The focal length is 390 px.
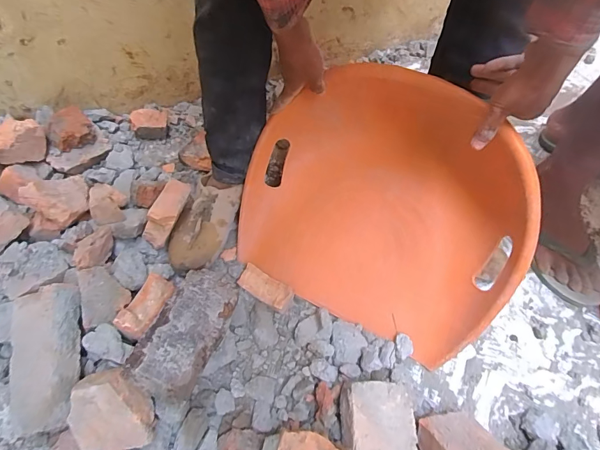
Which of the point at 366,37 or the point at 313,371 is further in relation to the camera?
the point at 366,37

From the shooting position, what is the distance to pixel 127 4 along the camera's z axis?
2.170ft

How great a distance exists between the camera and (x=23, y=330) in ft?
1.79

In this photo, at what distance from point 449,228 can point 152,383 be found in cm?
47.8

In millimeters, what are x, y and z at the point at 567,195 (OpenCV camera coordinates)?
(487, -56, 707)

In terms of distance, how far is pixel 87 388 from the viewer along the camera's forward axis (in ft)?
1.56

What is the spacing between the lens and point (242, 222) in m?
0.68

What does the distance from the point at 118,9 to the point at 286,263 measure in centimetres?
53.8

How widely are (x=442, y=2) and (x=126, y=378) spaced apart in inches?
44.15

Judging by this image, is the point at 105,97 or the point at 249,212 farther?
the point at 105,97

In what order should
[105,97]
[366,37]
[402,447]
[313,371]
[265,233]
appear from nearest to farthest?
[402,447]
[313,371]
[265,233]
[105,97]
[366,37]

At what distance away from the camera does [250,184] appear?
0.68m

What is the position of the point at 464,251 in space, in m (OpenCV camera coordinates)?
(0.257, 0.040, 0.610)

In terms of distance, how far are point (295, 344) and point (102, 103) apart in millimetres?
632

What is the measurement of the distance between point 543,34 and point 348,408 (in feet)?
1.57

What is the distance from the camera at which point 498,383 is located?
0.63 meters

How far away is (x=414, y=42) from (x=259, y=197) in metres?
0.73

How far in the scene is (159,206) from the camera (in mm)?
631

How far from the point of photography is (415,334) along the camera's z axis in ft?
2.03

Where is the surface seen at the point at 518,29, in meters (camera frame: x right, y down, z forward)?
(0.279, -0.250, 0.483)

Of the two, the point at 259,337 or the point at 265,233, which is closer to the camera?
the point at 259,337

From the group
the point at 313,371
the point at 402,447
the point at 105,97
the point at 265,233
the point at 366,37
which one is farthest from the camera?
the point at 366,37

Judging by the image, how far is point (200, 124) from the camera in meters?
0.87
